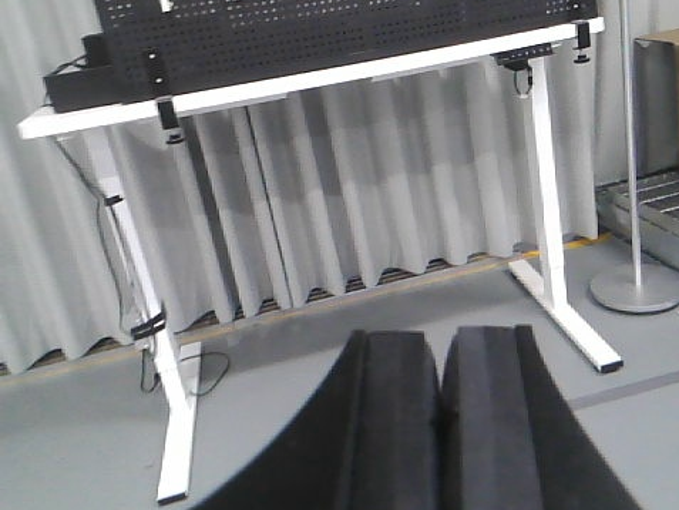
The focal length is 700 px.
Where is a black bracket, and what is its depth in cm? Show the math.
Position in the image: (153, 60)
Edge pixels: (151, 50), (175, 144)
Span in the image = √((175 - 151)² + (144 - 50)²) = 97 px
Actual span ≈ 17.7 cm
Distance = focal length × actual span / span in the image = 700 × 17.7 / 97 = 127.7 cm
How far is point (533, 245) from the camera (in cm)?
242.3
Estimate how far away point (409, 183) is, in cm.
222.5
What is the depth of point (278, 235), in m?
2.110
